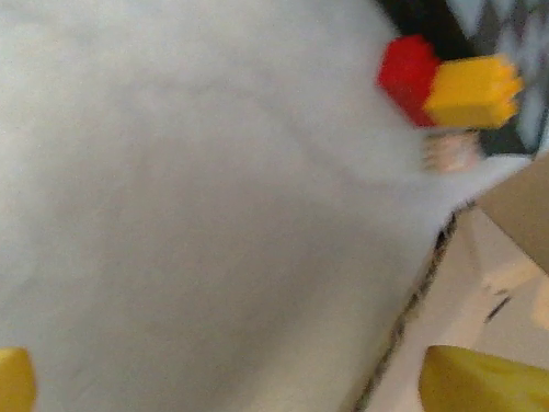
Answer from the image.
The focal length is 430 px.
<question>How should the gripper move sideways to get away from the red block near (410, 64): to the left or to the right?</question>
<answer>left</answer>
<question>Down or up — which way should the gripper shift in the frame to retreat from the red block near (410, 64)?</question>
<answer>down</answer>
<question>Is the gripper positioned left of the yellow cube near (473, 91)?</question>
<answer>yes</answer>
